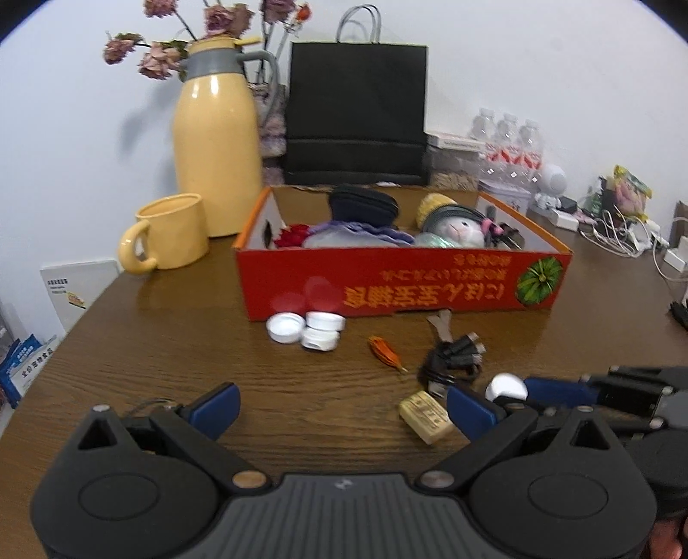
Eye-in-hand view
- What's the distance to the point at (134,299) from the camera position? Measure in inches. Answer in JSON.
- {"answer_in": 12.1}
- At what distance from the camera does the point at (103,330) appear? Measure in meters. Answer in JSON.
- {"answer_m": 0.261}
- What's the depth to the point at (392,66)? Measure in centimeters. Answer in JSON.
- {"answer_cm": 43.8}
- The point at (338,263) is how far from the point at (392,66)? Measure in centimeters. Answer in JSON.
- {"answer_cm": 44.6}
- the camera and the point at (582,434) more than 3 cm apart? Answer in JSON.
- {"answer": true}
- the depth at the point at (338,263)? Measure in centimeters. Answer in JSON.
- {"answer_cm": 24.8}
